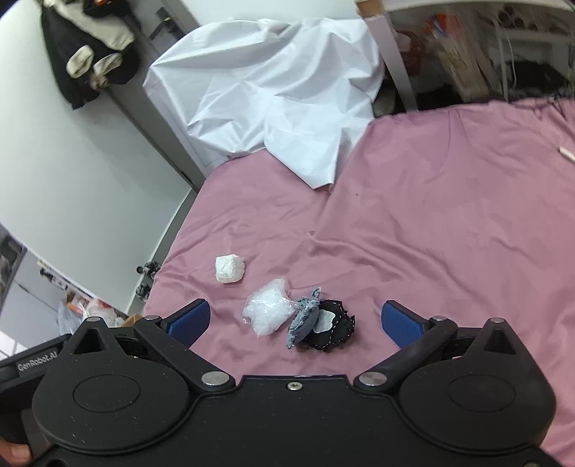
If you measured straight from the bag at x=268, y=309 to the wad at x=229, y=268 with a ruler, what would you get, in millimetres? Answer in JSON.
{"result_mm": 116}

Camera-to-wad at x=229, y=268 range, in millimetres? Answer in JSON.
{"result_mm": 387}

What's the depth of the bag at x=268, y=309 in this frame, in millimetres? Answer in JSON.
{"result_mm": 299}

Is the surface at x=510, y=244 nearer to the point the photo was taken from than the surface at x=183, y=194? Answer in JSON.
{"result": true}

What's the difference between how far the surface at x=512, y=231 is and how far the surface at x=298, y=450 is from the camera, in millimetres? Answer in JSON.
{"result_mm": 188}

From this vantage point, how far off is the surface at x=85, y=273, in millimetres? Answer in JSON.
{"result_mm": 1045}

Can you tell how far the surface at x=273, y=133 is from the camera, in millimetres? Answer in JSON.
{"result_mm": 559}

